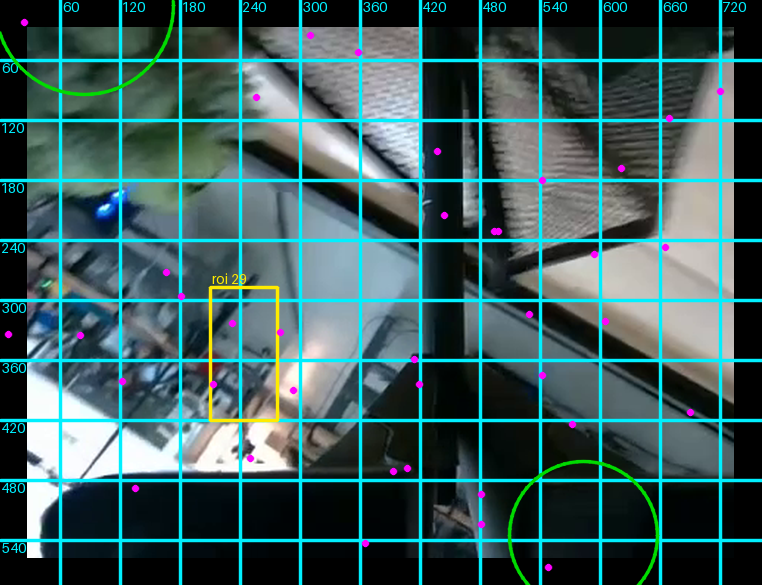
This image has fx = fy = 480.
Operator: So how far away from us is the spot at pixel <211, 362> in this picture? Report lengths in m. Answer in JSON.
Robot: {"value_m": 4.04}
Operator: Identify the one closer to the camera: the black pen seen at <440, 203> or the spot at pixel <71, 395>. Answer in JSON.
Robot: {"value": "black pen seen at <440, 203>"}
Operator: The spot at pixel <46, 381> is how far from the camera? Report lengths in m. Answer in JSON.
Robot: {"value_m": 3.57}
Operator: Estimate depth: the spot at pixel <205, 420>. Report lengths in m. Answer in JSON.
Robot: {"value_m": 3.95}
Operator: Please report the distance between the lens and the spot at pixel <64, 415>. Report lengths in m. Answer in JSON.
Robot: {"value_m": 3.61}
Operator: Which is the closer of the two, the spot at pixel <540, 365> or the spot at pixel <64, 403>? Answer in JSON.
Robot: {"value": "spot at pixel <540, 365>"}
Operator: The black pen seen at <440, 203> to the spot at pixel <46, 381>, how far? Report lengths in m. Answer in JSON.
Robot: {"value_m": 4.28}
